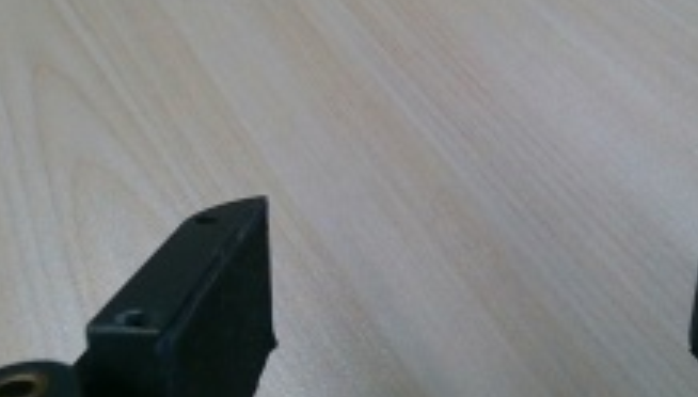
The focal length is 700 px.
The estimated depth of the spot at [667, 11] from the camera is 17 cm.
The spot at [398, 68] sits 17 cm from the camera.
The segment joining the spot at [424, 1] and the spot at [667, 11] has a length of 6 cm.
